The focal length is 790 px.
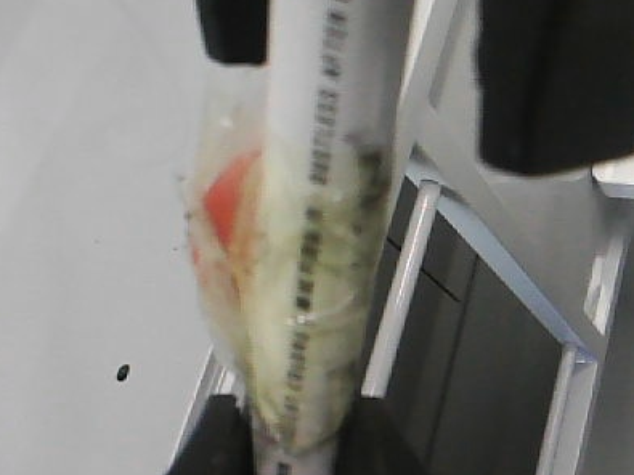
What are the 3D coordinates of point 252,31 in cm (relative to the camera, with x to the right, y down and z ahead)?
(-0.7, -2.2, 8.5)

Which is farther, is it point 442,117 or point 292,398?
point 442,117

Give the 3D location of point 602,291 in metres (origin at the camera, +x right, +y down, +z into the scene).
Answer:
(0.208, 0.039, 0.586)

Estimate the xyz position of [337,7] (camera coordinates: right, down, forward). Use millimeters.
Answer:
(2, -19, 66)

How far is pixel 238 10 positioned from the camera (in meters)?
0.082

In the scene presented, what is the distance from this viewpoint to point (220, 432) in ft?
0.324

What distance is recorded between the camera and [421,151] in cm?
32.1

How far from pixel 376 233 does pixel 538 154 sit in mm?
23

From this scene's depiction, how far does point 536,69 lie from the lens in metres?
0.060

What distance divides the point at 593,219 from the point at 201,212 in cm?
51.6

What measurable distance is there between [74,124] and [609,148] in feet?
0.523

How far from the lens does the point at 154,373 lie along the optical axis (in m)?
0.215

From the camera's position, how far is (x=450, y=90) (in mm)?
343

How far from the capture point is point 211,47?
0.086 meters

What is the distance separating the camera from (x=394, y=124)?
0.256ft

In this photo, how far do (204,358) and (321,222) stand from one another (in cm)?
15.9

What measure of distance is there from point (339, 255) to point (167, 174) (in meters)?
0.147

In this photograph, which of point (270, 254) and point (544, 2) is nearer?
point (544, 2)

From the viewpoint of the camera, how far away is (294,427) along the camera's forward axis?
9.7cm

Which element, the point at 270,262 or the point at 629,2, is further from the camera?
the point at 270,262

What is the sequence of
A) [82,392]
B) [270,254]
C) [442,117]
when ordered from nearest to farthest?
[270,254], [82,392], [442,117]

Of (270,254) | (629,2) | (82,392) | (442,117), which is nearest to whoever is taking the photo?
(629,2)
